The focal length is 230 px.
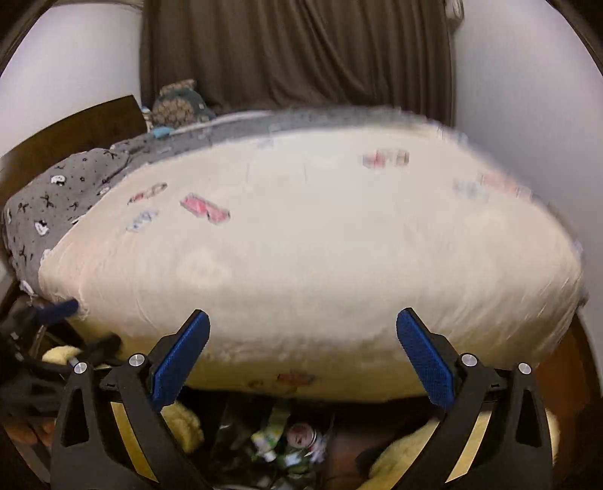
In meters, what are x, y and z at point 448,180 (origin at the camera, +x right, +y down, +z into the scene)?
(0.271, -0.123, 0.351)

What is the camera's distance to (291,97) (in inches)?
54.73

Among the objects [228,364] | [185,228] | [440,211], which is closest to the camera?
[228,364]

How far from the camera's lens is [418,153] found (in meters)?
0.47

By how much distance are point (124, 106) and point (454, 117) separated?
260.9 centimetres

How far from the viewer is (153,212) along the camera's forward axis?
384 millimetres

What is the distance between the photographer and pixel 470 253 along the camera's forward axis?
212mm

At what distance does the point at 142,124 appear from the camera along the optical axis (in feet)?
4.32

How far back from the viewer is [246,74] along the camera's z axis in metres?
1.32

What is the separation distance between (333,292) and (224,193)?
0.28m

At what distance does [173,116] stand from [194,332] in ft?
6.28

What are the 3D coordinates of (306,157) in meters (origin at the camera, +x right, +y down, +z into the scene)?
(0.013, -0.202, 0.492)

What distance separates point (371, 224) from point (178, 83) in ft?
6.59

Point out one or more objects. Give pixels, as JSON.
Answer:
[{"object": "can", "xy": [302, 433]}]

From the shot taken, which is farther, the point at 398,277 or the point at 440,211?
the point at 440,211

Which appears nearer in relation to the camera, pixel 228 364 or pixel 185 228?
pixel 228 364

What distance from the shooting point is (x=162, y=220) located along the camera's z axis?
34.8 cm

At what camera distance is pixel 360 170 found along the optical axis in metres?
0.41
